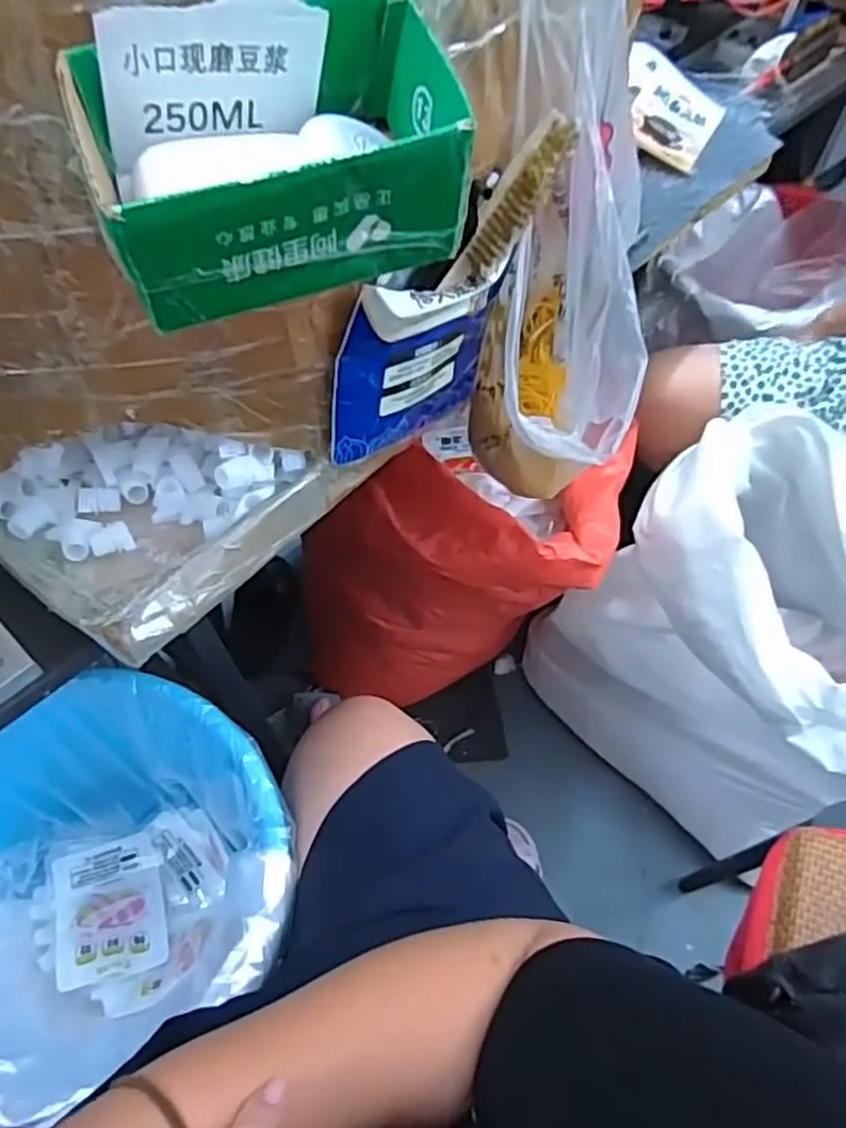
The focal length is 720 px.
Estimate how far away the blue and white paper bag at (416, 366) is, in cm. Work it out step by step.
Endpoints: (502, 267), (334, 463)
Real size ≈ 18.2 cm
Apparent size = √((502 − 334)² + (463 − 267)²) = 258 px
Distance = focal length × real size ÷ apparent size = 720 × 18.2 ÷ 258 = 50.8 cm
